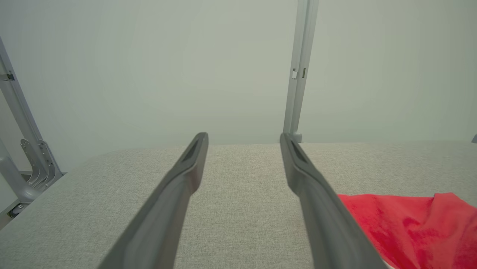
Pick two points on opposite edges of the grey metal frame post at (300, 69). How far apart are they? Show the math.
Real size ≈ 6.9 cm
Opposite edges: (290, 68), (308, 71)
Size in pixels = √((308 - 290)² + (71 - 68)²) = 18 px
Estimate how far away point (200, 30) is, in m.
0.585
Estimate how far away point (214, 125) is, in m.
0.725
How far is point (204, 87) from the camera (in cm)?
66.1
